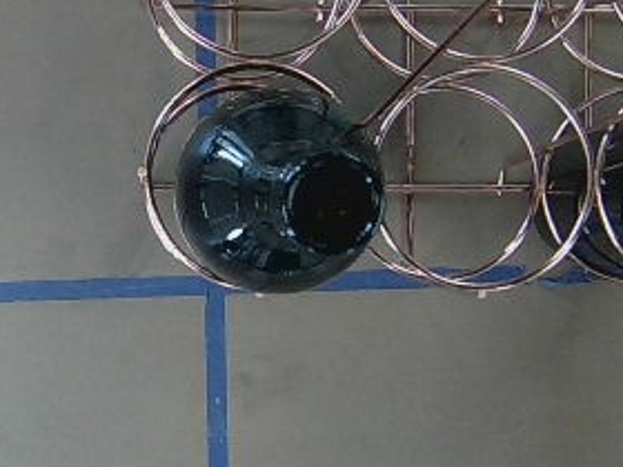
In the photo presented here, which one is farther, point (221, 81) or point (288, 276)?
point (221, 81)

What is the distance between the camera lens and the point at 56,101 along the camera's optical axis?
492mm

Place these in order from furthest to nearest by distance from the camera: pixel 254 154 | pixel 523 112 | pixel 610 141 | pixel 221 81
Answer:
pixel 523 112 → pixel 221 81 → pixel 610 141 → pixel 254 154

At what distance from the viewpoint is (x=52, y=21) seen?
49.1 centimetres

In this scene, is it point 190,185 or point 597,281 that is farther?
point 597,281

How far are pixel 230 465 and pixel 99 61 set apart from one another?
210mm

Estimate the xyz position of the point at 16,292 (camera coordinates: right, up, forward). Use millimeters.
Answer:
(-144, -29, 491)

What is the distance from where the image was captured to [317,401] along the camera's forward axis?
51.3cm

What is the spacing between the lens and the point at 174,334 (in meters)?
0.502

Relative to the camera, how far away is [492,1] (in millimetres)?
517

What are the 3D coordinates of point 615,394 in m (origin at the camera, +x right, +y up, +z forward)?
(0.148, -0.080, 0.534)

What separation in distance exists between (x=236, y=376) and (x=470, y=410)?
117mm

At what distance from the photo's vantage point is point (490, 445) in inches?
20.67

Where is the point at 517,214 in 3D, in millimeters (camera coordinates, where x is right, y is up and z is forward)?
(100, 9, 525)

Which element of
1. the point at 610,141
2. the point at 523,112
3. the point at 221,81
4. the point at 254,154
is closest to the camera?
the point at 254,154

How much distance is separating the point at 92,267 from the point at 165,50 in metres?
0.113

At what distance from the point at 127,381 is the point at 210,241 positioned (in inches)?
7.27

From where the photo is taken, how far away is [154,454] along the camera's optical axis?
501 mm

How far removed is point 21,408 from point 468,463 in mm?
223

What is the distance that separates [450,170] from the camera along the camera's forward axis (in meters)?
0.519

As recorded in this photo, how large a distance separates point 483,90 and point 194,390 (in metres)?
0.204

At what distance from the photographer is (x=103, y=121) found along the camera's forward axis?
496 mm
